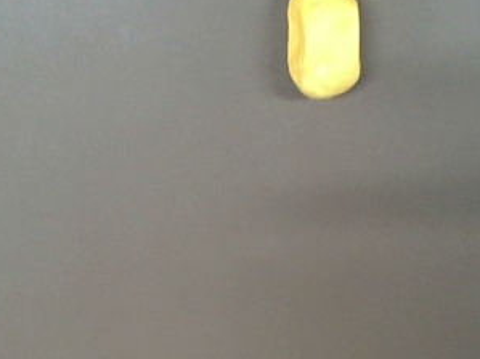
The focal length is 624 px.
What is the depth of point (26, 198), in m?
0.560
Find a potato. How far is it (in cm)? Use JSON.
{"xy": [323, 40], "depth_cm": 46.5}
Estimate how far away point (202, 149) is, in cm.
53.9
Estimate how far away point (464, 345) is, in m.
0.591
